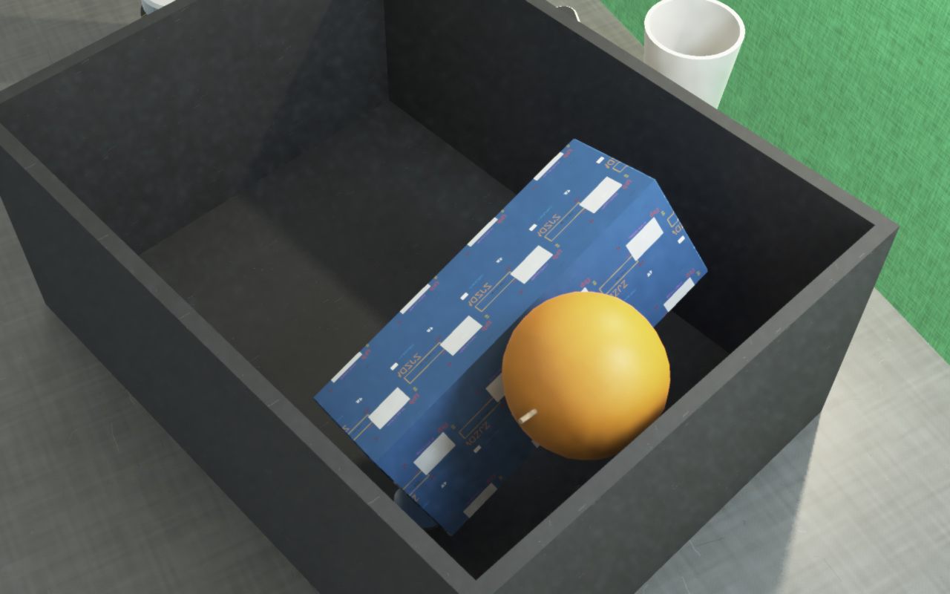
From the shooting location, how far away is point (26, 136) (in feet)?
2.275

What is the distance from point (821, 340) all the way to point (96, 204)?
1.458ft

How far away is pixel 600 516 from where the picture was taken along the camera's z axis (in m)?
0.537

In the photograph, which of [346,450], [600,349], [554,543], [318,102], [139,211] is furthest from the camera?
[318,102]

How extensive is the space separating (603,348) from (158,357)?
247 mm

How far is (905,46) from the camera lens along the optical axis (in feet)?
3.595

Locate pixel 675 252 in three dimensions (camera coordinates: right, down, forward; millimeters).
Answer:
(106, -23, 643)

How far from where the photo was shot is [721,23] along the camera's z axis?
85.4 centimetres

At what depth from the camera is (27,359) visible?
0.769 metres

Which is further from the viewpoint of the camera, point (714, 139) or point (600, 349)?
point (714, 139)

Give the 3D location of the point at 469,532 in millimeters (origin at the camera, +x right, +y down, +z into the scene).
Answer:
(-3, 134, 694)

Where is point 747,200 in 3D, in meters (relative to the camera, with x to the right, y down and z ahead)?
(0.152, -0.054, 0.682)

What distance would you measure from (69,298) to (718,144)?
0.391m

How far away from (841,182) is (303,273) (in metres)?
0.666

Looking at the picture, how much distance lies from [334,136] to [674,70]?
250 millimetres

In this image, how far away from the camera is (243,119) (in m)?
0.816

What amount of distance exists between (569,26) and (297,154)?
25.2 cm

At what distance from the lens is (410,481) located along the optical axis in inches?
23.85

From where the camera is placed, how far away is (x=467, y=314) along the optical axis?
0.620 meters

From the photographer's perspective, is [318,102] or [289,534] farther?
[318,102]

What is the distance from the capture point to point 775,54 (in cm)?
127.0

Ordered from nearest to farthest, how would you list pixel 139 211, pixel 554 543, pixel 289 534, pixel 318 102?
pixel 554 543 < pixel 289 534 < pixel 139 211 < pixel 318 102
